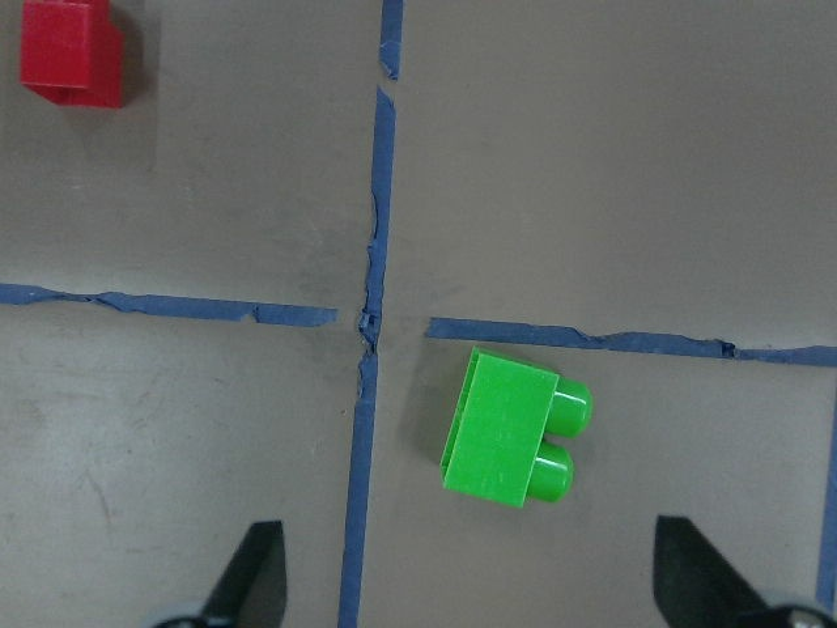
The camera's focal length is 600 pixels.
Query: To get to the red block near (71, 45), must the green block near (498, 458) move right or left in the picture?
Result: left
Query: Down or up: in the picture, where is the red block near (71, 45) compared with the green block near (498, 458)?
Result: up
Query: Does a forward translation of 0.07 m leave the gripper's fingertips short of the point level with the green block near (498, 458)?
Result: yes
